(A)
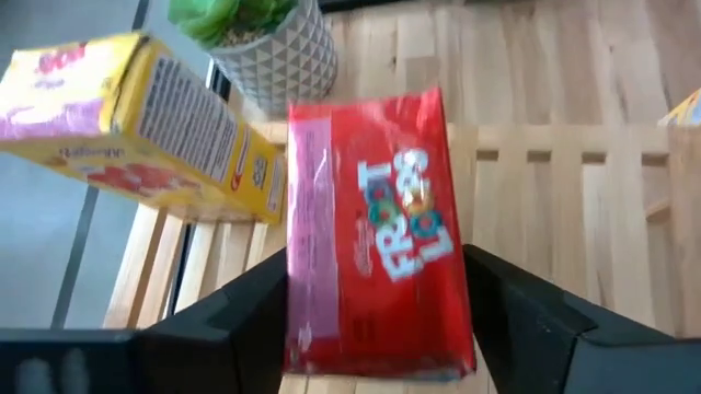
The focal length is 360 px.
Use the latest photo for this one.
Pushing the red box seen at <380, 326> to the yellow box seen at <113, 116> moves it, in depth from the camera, farther
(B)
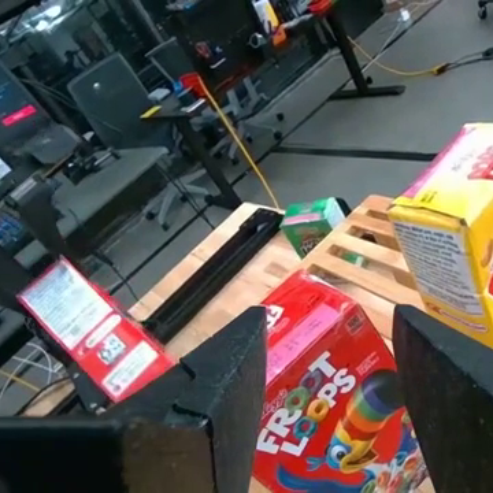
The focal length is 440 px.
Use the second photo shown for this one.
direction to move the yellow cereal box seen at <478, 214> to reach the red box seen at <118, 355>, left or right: left
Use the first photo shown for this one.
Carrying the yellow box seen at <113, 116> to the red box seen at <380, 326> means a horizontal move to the right in the frame.
